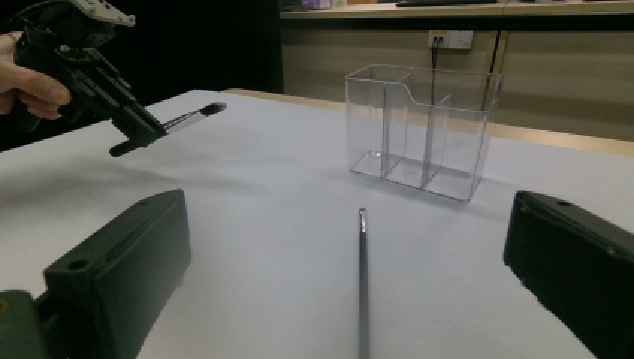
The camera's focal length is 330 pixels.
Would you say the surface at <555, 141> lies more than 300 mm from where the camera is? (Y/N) Y
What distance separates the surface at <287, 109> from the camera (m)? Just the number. 0.542
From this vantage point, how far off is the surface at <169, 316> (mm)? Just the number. 208
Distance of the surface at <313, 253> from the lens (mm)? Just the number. 248
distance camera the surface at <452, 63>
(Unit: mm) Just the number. 1378
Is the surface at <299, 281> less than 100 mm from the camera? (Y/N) N
